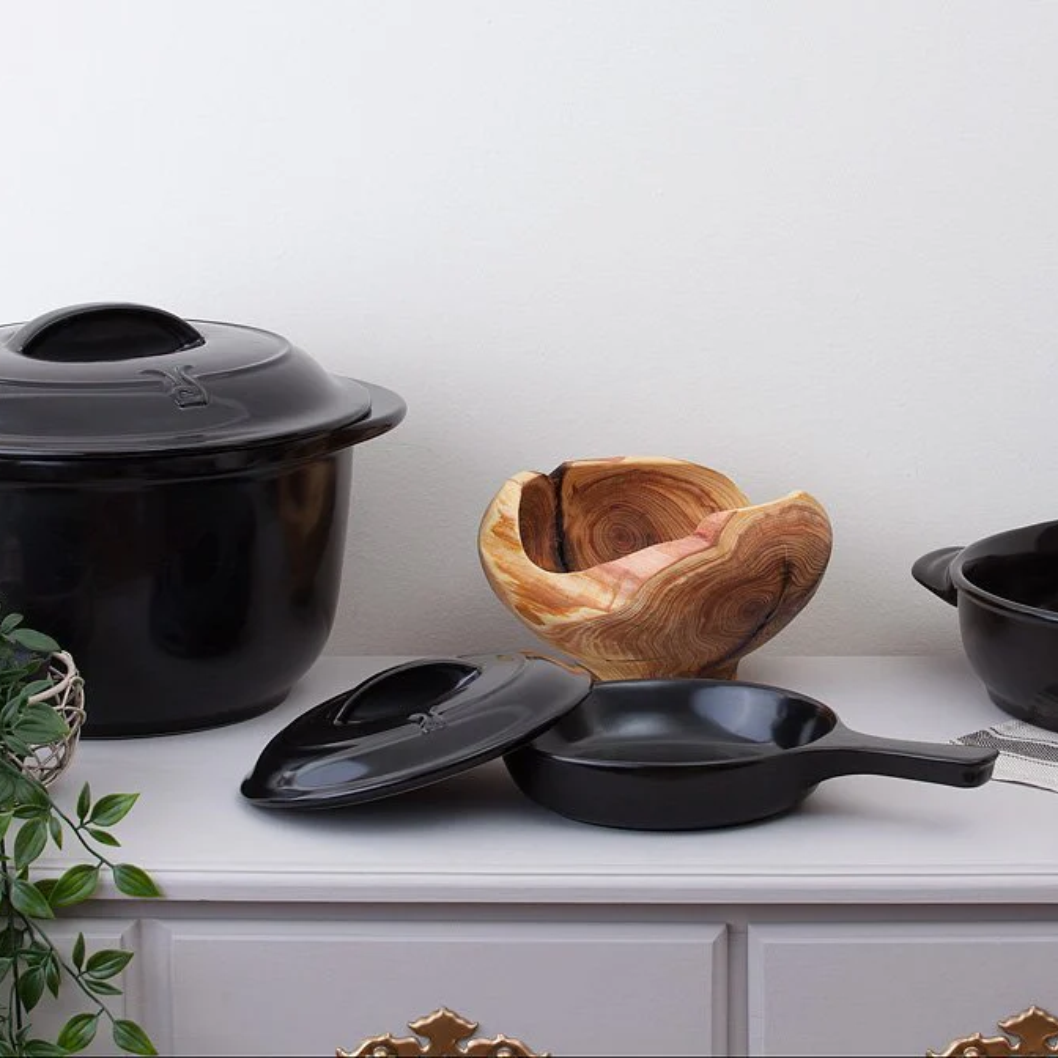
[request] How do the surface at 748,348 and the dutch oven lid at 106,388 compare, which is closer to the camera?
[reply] the dutch oven lid at 106,388
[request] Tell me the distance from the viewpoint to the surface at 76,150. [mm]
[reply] 1629 mm
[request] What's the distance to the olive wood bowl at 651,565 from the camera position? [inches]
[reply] 58.0 in
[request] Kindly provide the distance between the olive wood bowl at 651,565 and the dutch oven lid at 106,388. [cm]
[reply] 31.4 cm
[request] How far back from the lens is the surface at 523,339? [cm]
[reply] 165.8 cm
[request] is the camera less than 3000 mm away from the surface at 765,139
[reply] yes
